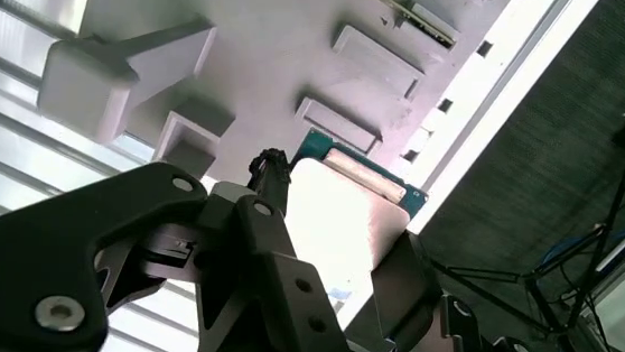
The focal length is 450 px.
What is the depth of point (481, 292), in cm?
112.0
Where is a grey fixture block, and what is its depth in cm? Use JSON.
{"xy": [356, 46], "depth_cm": 25.9}
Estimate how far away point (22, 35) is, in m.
0.288
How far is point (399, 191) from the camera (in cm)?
14.5
